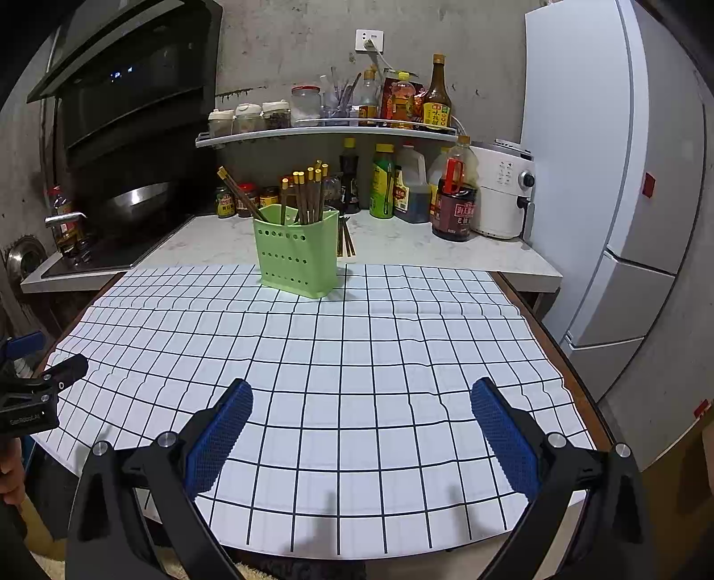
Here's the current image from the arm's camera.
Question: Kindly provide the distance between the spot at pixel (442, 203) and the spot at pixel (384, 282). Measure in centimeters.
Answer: 33.5 centimeters.

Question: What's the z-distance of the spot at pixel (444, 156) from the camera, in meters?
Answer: 0.745 meters.

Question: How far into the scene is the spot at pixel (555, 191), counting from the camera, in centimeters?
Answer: 61.6 centimeters.

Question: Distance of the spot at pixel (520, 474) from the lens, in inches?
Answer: 2.4 inches.

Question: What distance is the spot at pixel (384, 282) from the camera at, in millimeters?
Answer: 524 millimeters.

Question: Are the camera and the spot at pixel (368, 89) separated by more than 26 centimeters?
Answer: Yep.

